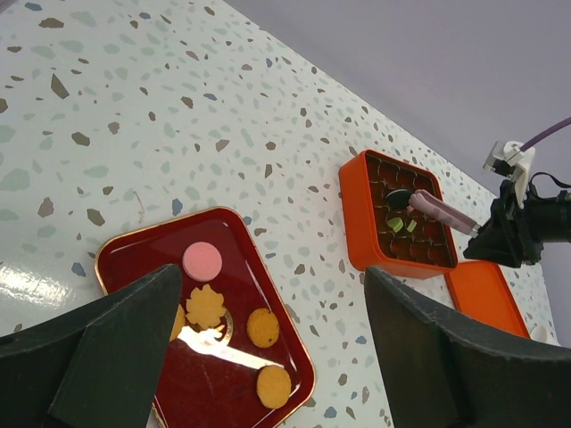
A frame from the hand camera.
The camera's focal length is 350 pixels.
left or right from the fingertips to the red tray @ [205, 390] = left
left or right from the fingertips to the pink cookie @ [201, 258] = left
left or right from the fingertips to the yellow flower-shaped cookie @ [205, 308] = left
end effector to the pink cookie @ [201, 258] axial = 0.143 metres
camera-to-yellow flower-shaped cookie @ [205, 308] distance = 0.360 metres
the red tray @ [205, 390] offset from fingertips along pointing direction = 0.019 metres
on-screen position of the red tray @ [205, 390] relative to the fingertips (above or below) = below
